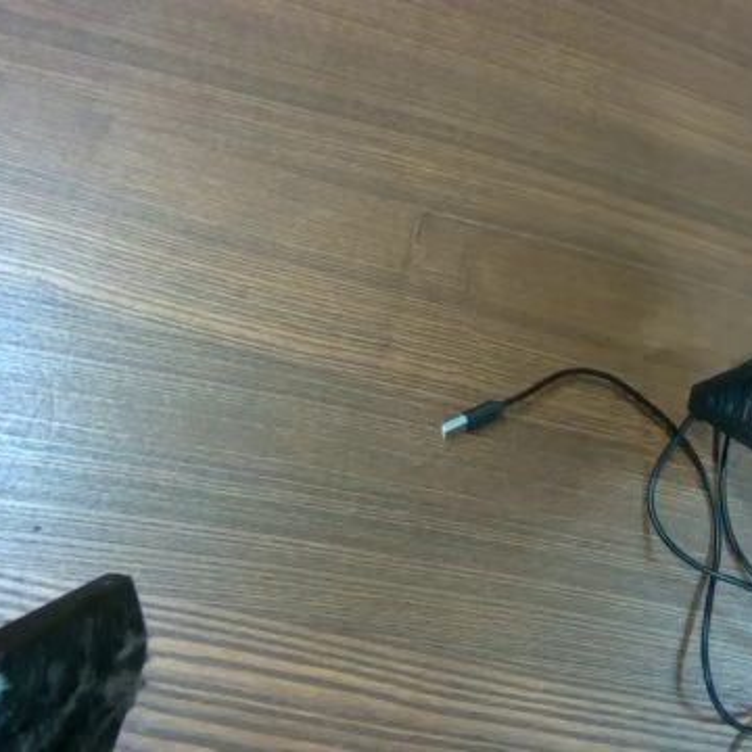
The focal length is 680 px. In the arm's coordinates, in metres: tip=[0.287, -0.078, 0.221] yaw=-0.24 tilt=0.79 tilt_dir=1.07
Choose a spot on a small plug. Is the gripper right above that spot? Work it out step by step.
Small plug: at (487, 410)
Where the gripper would land: (343, 596)
Offset right in the picture ≈ 0.069 m
Offset up in the picture ≈ 0.094 m
Picture right, in the arm's axes = (cos(yaw), sin(yaw)) = (cos(-0.24), sin(-0.24)) = (0.971, -0.238)
Picture up, in the arm's axes = (-sin(yaw), cos(yaw)) = (0.238, 0.971)
Move = offset right · picture right + offset up · picture up = 0.069 · (0.971, -0.238) + 0.094 · (0.238, 0.971) = (0.089, 0.075) m
Target = tip + move = (0.287, -0.078) + (0.089, 0.075) = (0.376, -0.003) m
Length of the move = √(0.089² + 0.075²) = 0.116 m
Lined up (within 0.02 m)? 0.116 ≥ 0.02, so no
